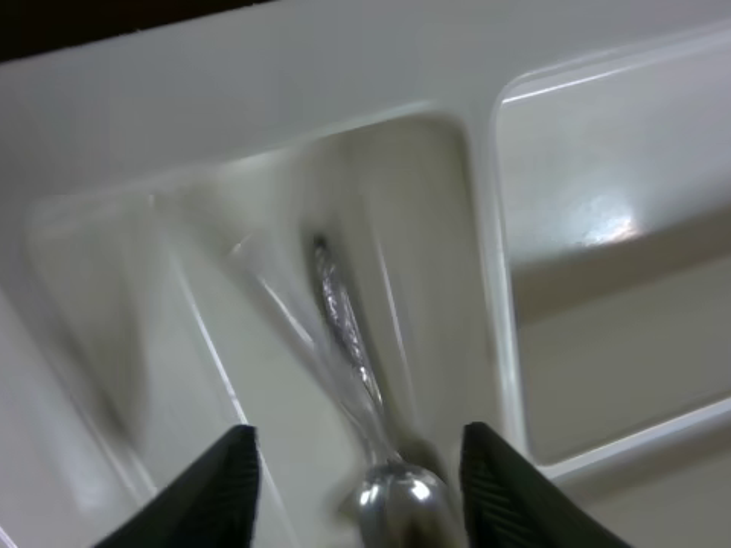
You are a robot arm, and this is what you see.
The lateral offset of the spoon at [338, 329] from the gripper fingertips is 7 millimeters left.
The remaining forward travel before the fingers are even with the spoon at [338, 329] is 60 millimeters.
